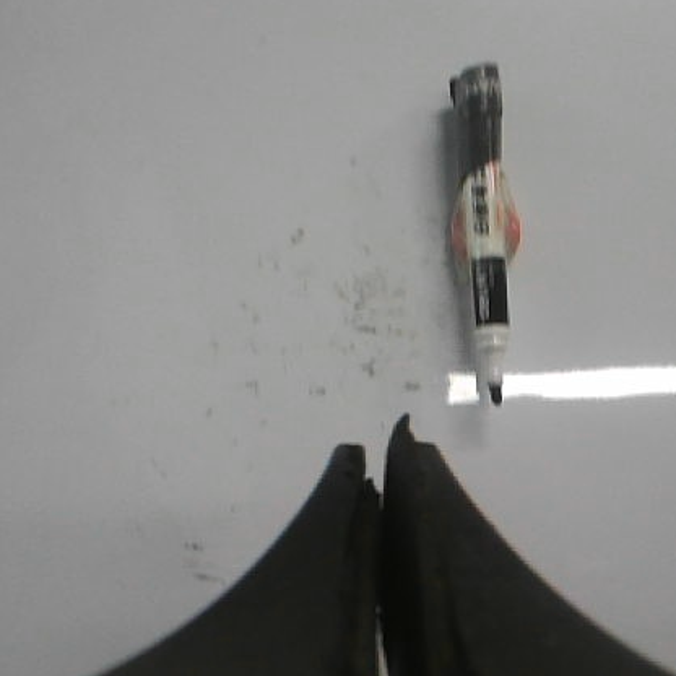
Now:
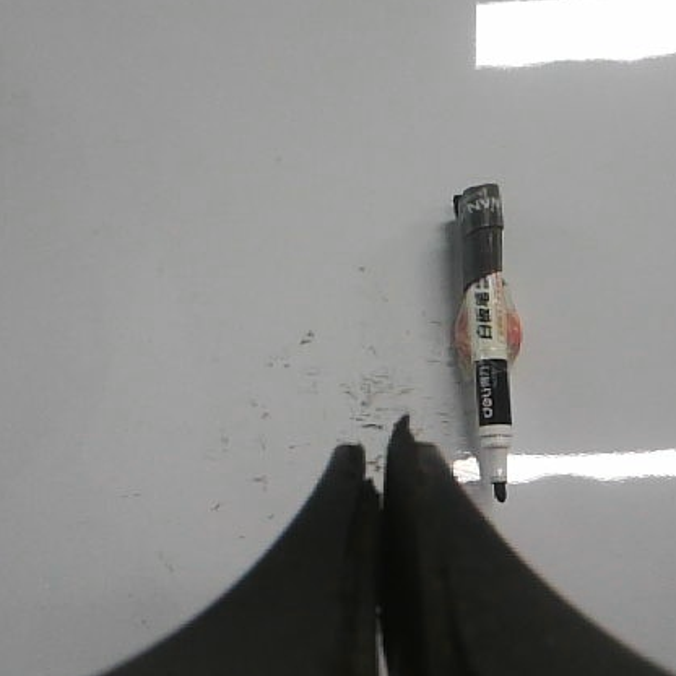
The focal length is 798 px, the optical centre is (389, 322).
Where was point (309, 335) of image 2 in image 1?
[300, 233]
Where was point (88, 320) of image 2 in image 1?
[65, 222]
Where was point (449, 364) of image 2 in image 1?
[445, 263]
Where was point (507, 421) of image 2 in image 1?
[504, 322]
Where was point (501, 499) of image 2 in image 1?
[497, 403]
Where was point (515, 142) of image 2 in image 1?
[516, 20]
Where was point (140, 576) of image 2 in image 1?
[134, 481]
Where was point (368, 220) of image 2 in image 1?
[358, 109]
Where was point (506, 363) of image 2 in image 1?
[503, 261]
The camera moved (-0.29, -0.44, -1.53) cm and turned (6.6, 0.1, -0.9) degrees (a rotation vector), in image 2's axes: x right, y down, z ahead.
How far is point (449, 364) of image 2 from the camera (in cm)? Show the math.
Match in image 1: (445, 263)
Lens distortion: small
Corrected for the turn = (445, 263) rotated by (-6.6, -0.1, 0.9) degrees = (444, 356)
Shift in y = 356 - 364 = -8 px, too small to triangulate
Depth: about 36.1 cm
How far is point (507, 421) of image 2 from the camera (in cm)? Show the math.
Match in image 1: (504, 322)
Lens distortion: small
Corrected for the turn = (504, 322) rotated by (-6.6, -0.1, 0.9) degrees = (503, 416)
Shift in y = 416 - 421 = -5 px, too small to triangulate
Depth: about 33.0 cm
